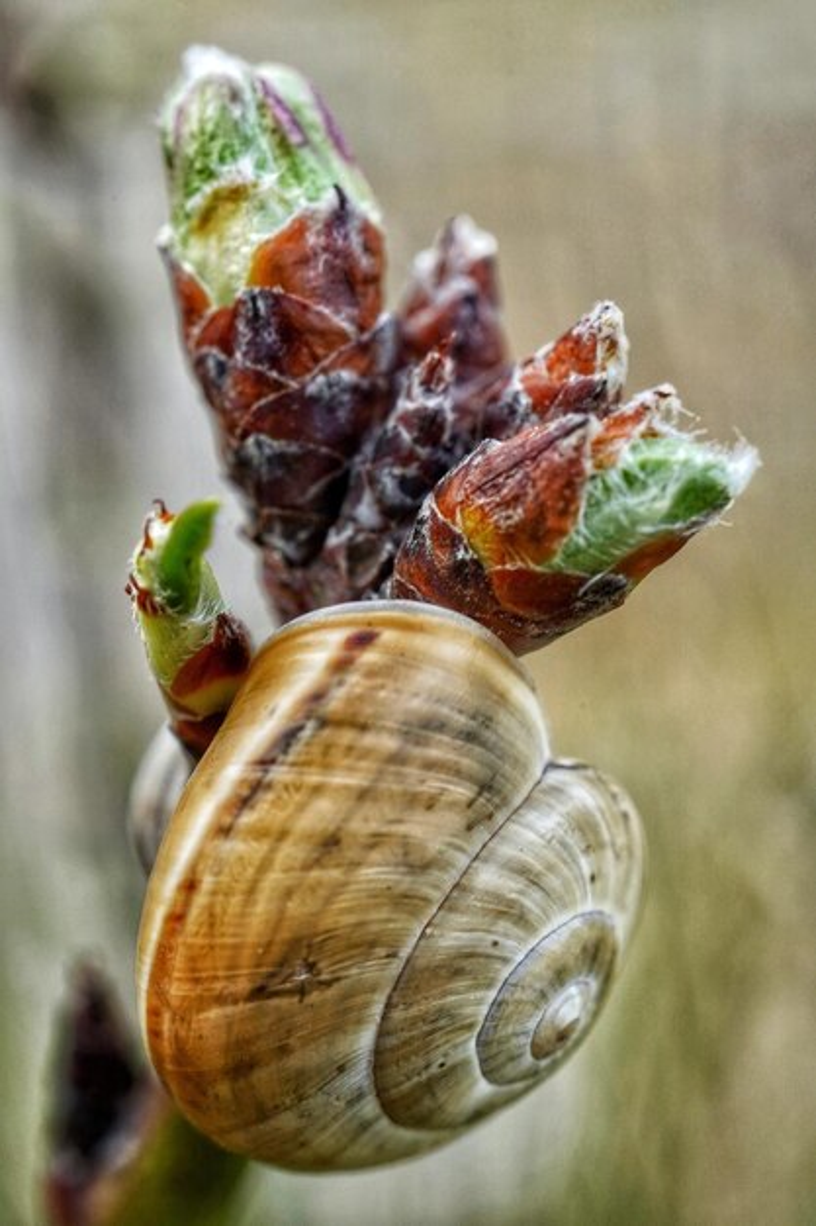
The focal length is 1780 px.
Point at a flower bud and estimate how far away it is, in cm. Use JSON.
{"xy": [568, 518], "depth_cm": 4.4}
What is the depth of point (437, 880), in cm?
4.9
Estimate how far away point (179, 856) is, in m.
0.049
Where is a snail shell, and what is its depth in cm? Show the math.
Pixel: (378, 895)
Edge pixels: (284, 1162), (476, 625)
Apparent span = √((476 − 284)² + (1162 − 625)²) = 570 px
Actual span ≈ 1.6 cm
Depth = focal length × actual span ÷ apparent span = 1780 × 1.6 ÷ 570 = 5.0 cm
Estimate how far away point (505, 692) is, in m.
0.050
